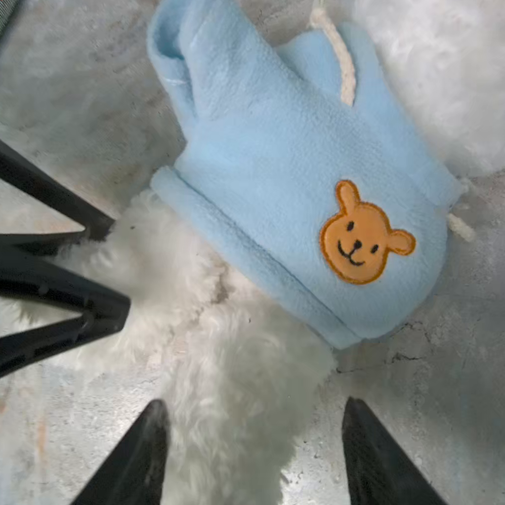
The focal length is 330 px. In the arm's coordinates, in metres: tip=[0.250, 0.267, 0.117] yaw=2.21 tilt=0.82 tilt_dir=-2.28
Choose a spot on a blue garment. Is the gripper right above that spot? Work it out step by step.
Blue garment: pixel (277, 140)
Spot straight below the gripper: (272, 398)
Offset right in the image ~ 0.008 m
Offset up in the image ~ 0.091 m
Image right, in the arm's axes = (cos(yaw), sin(yaw)) = (cos(2.21), sin(2.21)) = (-0.597, 0.803)
Image up, in the arm's axes = (-sin(yaw), cos(yaw)) = (-0.803, -0.597)
Move = offset right * image right + offset up * image up = 0.008 * (-0.597, 0.803) + 0.091 * (-0.803, -0.597) = (-0.078, -0.048) m
New position = tip + move = (0.250, 0.267) + (-0.078, -0.048) = (0.172, 0.219) m
Distance to move = sqrt((-0.078)**2 + (-0.048)**2) = 0.092 m
Lined up (within 0.02 m)? 0.092 >= 0.02, so no
